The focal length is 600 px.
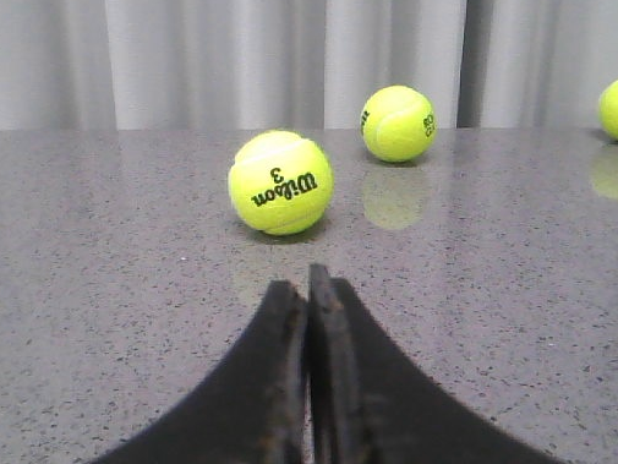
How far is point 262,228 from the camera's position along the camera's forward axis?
0.38m

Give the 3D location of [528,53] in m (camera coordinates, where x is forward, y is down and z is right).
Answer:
(0.642, -0.194, 0.238)

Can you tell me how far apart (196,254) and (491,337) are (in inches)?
7.16

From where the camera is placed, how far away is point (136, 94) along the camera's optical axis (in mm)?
653

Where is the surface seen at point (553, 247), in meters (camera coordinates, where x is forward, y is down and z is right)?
(0.383, 0.010, 0.154)

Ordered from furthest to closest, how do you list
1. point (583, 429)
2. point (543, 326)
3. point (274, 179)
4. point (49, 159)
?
point (49, 159) > point (274, 179) > point (543, 326) > point (583, 429)

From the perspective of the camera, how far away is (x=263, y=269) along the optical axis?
357mm

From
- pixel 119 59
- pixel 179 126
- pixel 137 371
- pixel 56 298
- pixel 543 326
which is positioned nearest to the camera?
pixel 137 371

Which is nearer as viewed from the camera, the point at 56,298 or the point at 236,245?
the point at 56,298

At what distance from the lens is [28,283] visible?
0.34 m

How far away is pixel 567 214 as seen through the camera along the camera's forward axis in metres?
0.43

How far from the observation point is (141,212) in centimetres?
44.1

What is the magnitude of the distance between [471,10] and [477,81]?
77mm

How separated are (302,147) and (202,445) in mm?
321

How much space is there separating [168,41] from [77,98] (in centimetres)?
12.6

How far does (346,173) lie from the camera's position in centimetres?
52.3

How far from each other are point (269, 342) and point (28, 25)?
649 mm

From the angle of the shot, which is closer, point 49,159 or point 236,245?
point 236,245

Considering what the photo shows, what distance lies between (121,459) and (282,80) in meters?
0.63

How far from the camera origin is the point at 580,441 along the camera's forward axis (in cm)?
23.4

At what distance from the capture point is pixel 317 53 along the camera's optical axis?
2.126 feet

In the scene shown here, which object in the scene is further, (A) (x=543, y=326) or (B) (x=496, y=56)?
(B) (x=496, y=56)

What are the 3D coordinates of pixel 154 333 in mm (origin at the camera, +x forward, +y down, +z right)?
(298, 49, -75)
